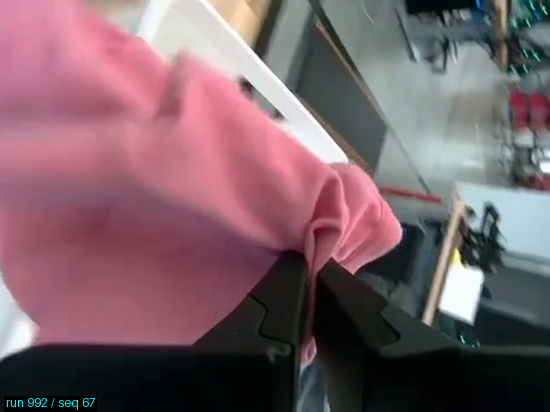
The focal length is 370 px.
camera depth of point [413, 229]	284.1 centimeters.
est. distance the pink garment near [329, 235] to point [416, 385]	5.9 centimeters.
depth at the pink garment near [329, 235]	9.9 centimeters.
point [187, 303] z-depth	12.3 centimeters.
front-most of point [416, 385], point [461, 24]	Point [416, 385].
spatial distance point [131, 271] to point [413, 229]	293.2 centimeters.
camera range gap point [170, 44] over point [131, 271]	16.3 centimeters.
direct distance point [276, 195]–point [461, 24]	348.0 centimeters.
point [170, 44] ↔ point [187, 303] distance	23.7 centimeters.
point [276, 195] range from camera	10.6 centimeters.
